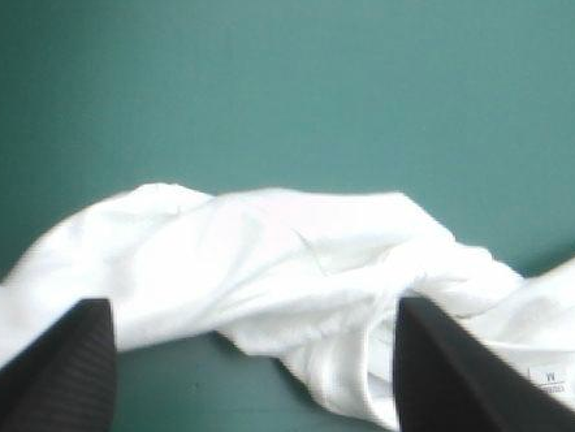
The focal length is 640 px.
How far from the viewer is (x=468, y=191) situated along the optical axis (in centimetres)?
32.8

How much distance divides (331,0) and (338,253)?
0.451 feet

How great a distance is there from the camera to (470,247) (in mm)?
314

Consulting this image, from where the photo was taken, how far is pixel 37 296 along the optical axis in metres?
0.246

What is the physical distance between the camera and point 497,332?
0.986 feet

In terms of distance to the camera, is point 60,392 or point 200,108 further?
point 200,108

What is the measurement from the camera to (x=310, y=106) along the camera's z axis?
1.033 feet

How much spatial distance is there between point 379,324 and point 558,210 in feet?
0.406

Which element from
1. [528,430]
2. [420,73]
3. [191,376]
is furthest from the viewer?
[420,73]

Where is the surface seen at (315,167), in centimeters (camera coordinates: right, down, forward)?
(1.3, -2.3, 30.8)

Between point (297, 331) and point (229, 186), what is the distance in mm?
71

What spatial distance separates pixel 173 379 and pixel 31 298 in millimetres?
66

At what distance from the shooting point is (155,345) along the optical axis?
0.880 feet

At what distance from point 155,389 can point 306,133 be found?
0.443 feet

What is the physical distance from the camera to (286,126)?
308mm

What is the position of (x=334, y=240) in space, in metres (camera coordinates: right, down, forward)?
(0.021, 0.010, 0.286)

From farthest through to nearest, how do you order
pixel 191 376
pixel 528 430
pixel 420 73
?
pixel 420 73, pixel 191 376, pixel 528 430

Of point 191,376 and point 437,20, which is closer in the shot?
point 191,376

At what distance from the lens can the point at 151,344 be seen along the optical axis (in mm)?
263

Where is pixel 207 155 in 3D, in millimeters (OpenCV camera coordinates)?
(-37, -28, 294)

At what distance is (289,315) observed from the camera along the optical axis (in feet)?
0.897

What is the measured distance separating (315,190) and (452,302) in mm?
79

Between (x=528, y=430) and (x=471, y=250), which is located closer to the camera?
(x=528, y=430)
